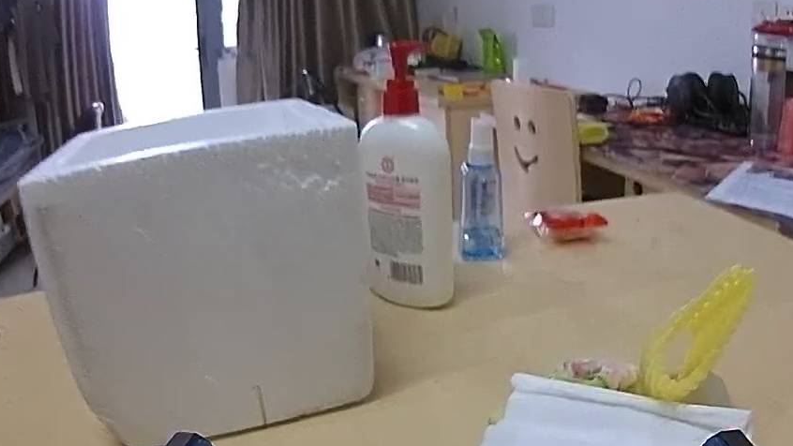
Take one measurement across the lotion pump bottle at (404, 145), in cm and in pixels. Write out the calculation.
Real size ≈ 19.8 cm
Endpoints: (398, 41), (414, 307)
Size in pixels = √((414 - 398)² + (307 - 41)²) = 266 px
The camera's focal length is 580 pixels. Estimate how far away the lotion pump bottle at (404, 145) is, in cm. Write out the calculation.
Depth = focal length · real size / size in pixels = 580 · 19.8 / 266 = 43.2 cm
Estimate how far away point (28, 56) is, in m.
2.440
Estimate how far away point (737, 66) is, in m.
1.285
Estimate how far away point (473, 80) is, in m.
2.320
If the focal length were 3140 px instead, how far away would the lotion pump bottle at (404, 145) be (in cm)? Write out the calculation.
Depth = focal length · real size / size in pixels = 3140 · 19.8 / 266 = 233.7 cm
